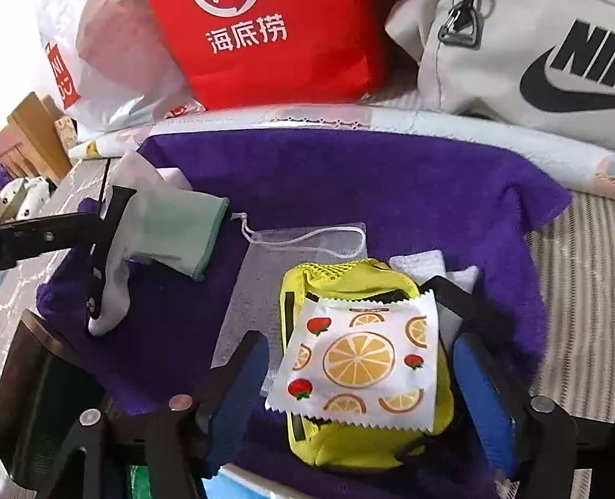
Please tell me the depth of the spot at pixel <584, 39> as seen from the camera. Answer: 0.13 m
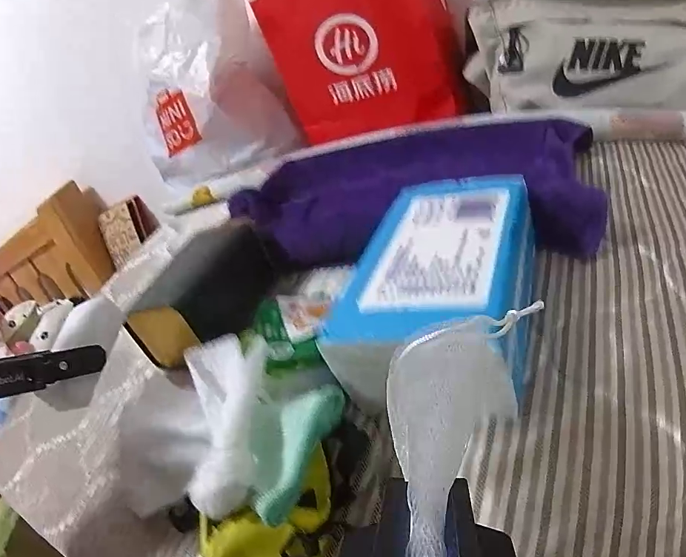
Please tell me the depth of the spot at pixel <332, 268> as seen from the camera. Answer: 0.39 m
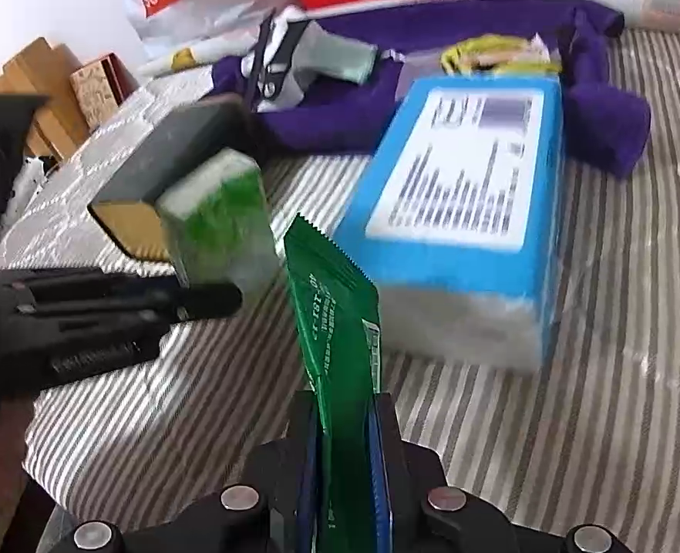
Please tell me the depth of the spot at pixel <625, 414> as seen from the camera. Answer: 0.17 m
